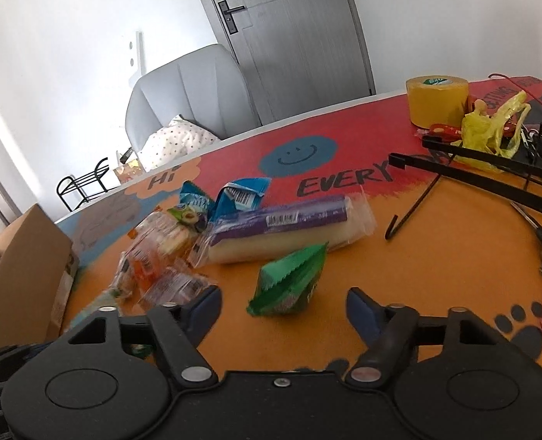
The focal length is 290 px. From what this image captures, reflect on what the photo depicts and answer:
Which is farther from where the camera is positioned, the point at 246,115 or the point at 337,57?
the point at 337,57

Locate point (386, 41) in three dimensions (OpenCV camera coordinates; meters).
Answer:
(0.588, -0.931, 1.206)

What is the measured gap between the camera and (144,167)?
0.892m

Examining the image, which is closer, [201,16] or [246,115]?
[246,115]

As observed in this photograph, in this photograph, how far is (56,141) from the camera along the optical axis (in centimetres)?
184.9

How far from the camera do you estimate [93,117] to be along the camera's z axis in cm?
176.0

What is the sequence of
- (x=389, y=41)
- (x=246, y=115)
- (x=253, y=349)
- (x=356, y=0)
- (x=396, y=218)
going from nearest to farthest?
(x=253, y=349)
(x=396, y=218)
(x=246, y=115)
(x=389, y=41)
(x=356, y=0)

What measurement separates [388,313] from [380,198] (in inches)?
6.20

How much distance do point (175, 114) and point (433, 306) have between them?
3.329 ft

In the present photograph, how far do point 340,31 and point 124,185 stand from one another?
65.30 inches

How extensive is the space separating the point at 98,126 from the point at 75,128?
23.5cm

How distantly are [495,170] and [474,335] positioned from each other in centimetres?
21.2

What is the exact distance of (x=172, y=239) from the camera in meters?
0.248

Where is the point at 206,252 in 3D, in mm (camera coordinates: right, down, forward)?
(-50, 25, 217)

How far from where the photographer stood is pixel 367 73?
65.45 inches

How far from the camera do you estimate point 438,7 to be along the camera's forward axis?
633 millimetres

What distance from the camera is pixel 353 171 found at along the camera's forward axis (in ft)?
0.905

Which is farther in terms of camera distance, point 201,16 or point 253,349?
point 201,16

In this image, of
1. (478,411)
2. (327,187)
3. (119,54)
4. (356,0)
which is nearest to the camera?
(478,411)

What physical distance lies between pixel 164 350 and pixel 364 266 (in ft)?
0.499

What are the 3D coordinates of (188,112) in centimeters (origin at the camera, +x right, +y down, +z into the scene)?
(-29.8, -38.3, 95.8)

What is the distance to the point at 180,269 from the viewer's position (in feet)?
0.740

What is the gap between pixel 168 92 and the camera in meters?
0.921
